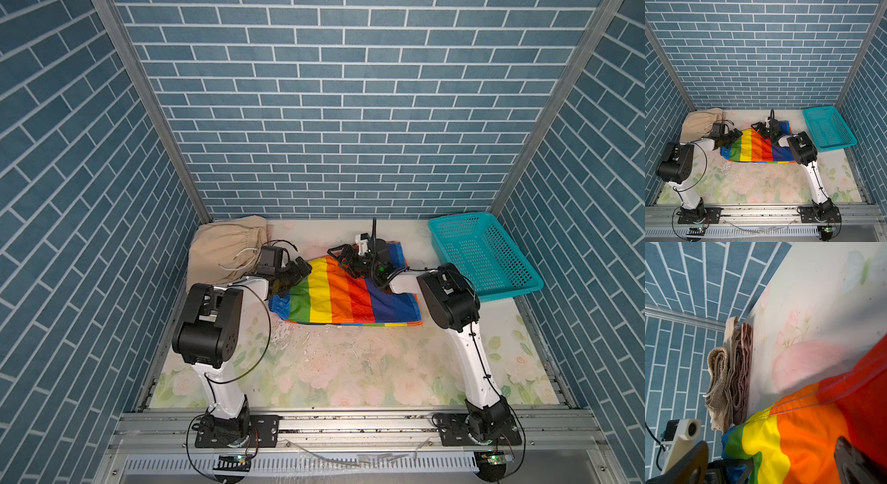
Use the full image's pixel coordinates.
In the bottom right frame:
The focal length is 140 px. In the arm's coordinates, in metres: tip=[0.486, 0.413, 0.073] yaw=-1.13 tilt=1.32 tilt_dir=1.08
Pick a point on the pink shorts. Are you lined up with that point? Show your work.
Pink shorts: at (742, 367)
Going straight down, the gripper lands at: (813, 444)
Error right in the picture ≈ -0.226 m
Error up in the picture ≈ 0.154 m
Picture right, in the arm's axes = (cos(yaw), sin(yaw)) = (cos(-1.13), sin(-1.13)) = (0.427, -0.904)
Picture up, in the arm's axes = (-sin(yaw), cos(yaw)) = (0.904, 0.427)
Move = error right × picture right + error up × picture up = -0.226 × (0.427, -0.904) + 0.154 × (0.904, 0.427) = (0.043, 0.270) m
Goal = tip + move = (0.486, 0.413) + (0.043, 0.270) = (0.529, 0.683) m
Distance to move = √(0.043² + 0.270²) = 0.273 m
Lined up (within 0.02 m)? 0.273 ≥ 0.02, so no
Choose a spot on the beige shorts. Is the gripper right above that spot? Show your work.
Beige shorts: at (717, 367)
Going straight down, the gripper lands at: (813, 444)
Error right in the picture ≈ -0.243 m
Error up in the picture ≈ 0.151 m
Picture right, in the arm's axes = (cos(yaw), sin(yaw)) = (cos(-1.13), sin(-1.13)) = (0.427, -0.904)
Picture up, in the arm's axes = (-sin(yaw), cos(yaw)) = (0.904, 0.427)
Move = error right × picture right + error up × picture up = -0.243 × (0.427, -0.904) + 0.151 × (0.904, 0.427) = (0.033, 0.284) m
Goal = tip + move = (0.486, 0.413) + (0.033, 0.284) = (0.519, 0.697) m
Distance to move = √(0.033² + 0.284²) = 0.286 m
Lined up (within 0.02 m)? 0.286 ≥ 0.02, so no
